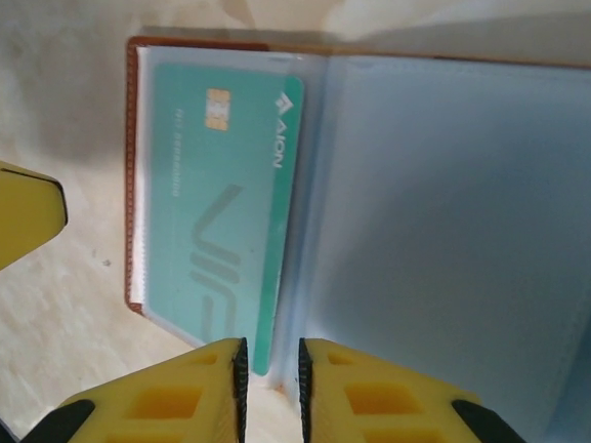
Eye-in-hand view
Do you know how far the fingertips are from the sleeve seen at (435, 222)? I need it in cm. Format: JSON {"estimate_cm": 4.7}
Do you know how far the fingertips are from the teal card seen at (215, 222)? I need it in cm. Format: JSON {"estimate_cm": 4.4}
